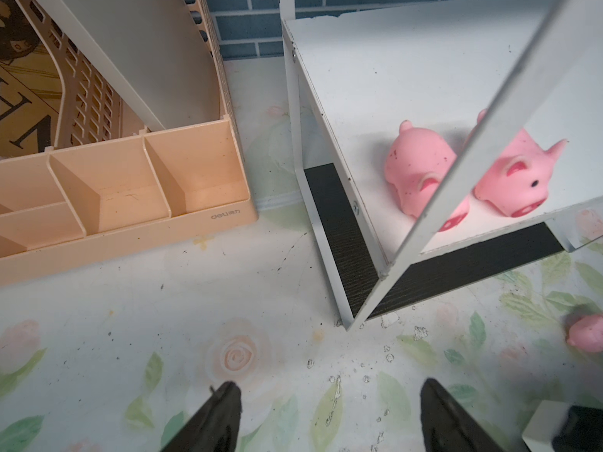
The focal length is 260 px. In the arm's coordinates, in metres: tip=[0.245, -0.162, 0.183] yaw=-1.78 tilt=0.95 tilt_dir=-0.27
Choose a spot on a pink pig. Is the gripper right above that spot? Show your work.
Pink pig: pixel (421, 156)
Going straight down, the gripper lands at: (315, 382)
Offset right in the picture ≈ 0.038 m
Offset up in the picture ≈ 0.081 m
Picture right, in the arm's axes = (cos(yaw), sin(yaw)) = (cos(-1.78), sin(-1.78)) = (-0.208, -0.978)
Picture up, in the arm's axes = (-sin(yaw), cos(yaw)) = (0.978, -0.208)
Move = offset right · picture right + offset up · picture up = 0.038 · (-0.208, -0.978) + 0.081 · (0.978, -0.208) = (0.071, -0.054) m
New position = tip + move = (0.245, -0.162) + (0.071, -0.054) = (0.316, -0.216) m
Distance to move = √(0.071² + (-0.054)²) = 0.089 m
Lined up (within 0.02 m)? 0.089 ≥ 0.02, so no
